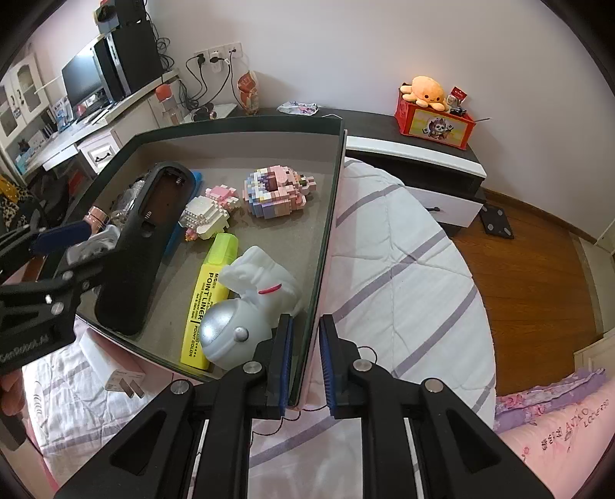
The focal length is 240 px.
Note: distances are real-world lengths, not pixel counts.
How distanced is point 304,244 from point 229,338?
0.101 m

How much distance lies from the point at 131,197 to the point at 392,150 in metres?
0.838

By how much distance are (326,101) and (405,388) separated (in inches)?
47.07

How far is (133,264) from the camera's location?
0.484 feet

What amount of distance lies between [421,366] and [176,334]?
0.175m

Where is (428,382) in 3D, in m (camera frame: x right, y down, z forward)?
(0.043, 0.041, 0.065)

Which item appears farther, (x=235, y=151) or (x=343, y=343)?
(x=235, y=151)

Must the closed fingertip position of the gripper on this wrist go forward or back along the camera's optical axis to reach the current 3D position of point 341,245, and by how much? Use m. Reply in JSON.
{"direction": "forward", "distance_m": 0.056}

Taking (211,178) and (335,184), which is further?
(211,178)

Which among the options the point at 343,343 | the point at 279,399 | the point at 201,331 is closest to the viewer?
the point at 279,399

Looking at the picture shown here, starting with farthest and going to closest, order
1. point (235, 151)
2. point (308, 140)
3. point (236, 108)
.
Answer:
point (236, 108) > point (235, 151) > point (308, 140)

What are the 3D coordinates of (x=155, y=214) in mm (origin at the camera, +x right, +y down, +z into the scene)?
(-121, -40, 166)

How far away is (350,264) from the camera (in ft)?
0.578

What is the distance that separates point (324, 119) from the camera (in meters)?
0.200

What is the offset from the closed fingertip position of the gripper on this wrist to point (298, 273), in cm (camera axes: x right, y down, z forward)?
(-0.4, -2.9, 4.6)

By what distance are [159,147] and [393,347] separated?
339mm

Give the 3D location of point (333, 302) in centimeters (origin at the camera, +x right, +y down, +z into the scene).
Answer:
(2.2, 2.7, 16.2)

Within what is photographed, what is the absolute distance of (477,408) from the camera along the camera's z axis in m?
0.111

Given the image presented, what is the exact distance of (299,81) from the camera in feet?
2.820

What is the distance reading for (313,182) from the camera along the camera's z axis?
20.4 cm

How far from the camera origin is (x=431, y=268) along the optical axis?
0.562ft

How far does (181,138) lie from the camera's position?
0.233 meters

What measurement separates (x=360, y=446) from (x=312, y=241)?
0.155m

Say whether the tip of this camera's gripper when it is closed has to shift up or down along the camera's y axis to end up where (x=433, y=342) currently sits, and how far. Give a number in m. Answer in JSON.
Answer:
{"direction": "down", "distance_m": 0.019}

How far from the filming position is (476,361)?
0.131 metres

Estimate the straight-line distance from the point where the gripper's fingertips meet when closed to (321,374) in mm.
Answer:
36

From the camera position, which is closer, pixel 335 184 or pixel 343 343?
pixel 343 343
